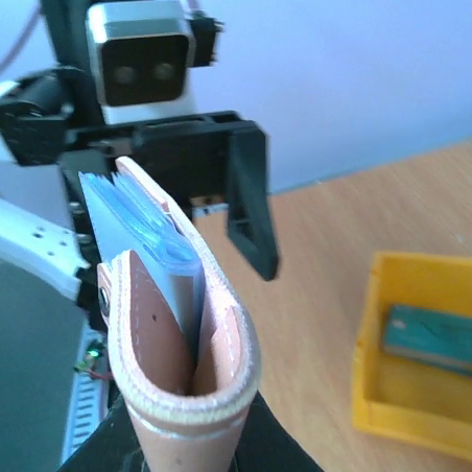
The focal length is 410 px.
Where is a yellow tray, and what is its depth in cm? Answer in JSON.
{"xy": [402, 383], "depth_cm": 40.7}
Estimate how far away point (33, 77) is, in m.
0.333
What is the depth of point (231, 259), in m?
0.618
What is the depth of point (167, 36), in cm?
17.1
